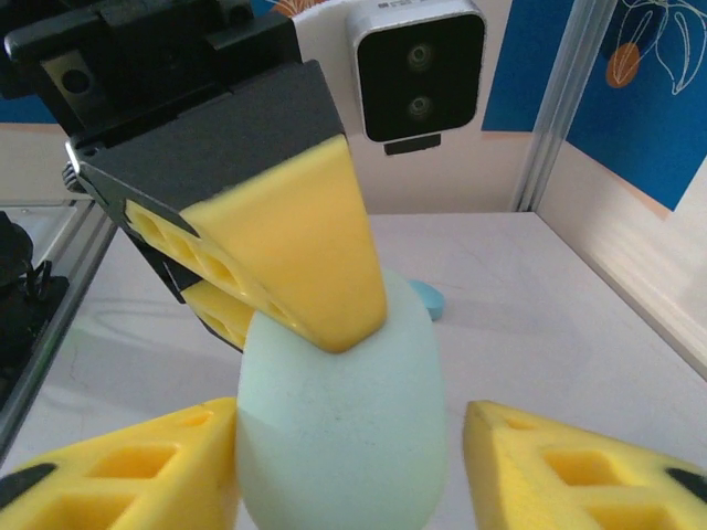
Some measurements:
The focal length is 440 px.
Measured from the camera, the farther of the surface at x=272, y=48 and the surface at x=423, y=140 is the surface at x=423, y=140.
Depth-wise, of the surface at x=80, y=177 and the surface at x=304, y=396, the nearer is the surface at x=304, y=396.
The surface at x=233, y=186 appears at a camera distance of 8.0 centimeters.
